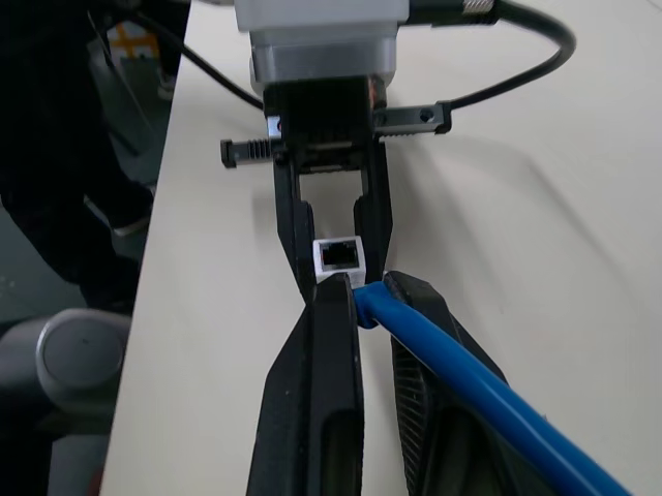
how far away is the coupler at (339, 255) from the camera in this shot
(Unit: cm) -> approximately 17.3 cm
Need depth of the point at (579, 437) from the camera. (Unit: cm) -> approximately 14.8 cm
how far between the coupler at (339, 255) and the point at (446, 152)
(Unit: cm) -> approximately 11.7 cm
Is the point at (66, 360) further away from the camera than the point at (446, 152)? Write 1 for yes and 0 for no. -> 1
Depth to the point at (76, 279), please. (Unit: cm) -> approximately 92.0 cm
